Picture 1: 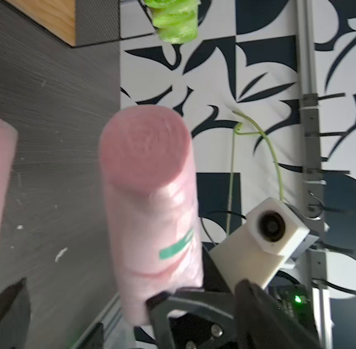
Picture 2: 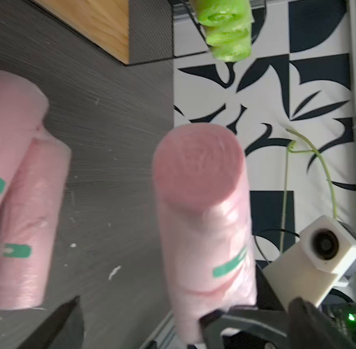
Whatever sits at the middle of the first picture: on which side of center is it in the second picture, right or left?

right

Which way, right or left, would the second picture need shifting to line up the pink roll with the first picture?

left

